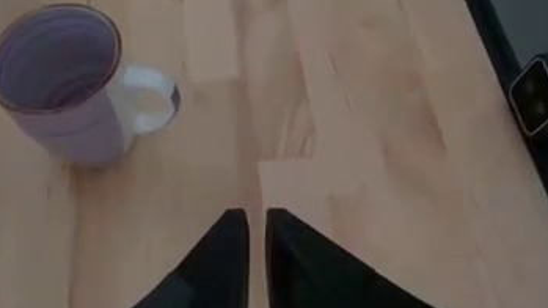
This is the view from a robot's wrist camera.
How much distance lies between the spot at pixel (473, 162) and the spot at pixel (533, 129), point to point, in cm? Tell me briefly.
Just about 4.5 centimetres.

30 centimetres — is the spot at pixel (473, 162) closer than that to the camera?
No

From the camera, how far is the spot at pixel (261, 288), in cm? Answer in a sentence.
That's 34.0 centimetres.

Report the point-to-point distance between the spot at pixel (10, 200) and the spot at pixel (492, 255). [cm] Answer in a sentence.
The distance is about 34.4 centimetres.

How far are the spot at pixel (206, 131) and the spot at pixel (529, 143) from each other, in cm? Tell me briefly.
Estimated: 23.8 centimetres.

